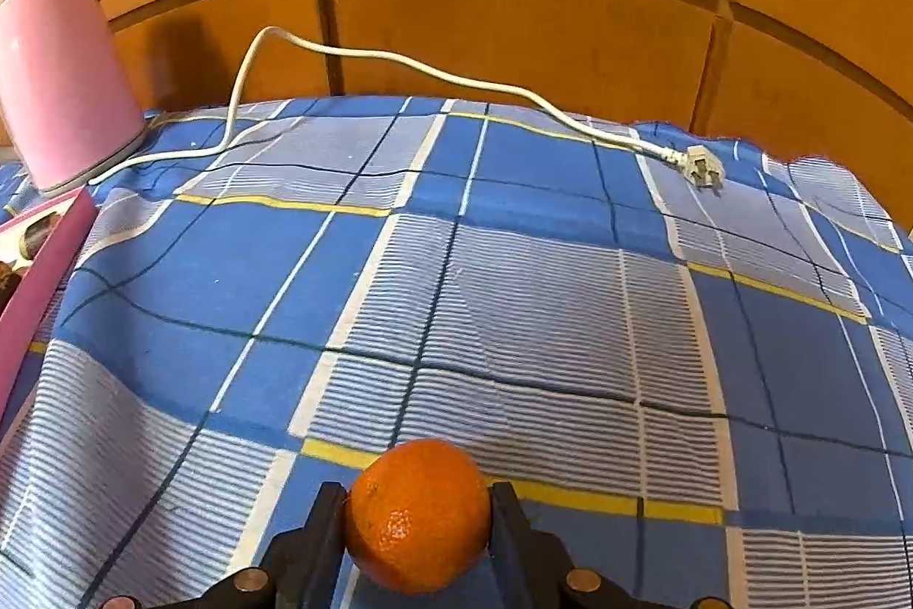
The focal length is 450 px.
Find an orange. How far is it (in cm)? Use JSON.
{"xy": [418, 508], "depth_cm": 9.9}
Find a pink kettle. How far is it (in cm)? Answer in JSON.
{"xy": [72, 114], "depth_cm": 28.1}
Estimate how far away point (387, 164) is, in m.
0.295
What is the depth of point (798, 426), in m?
0.157
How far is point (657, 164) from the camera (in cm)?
30.7
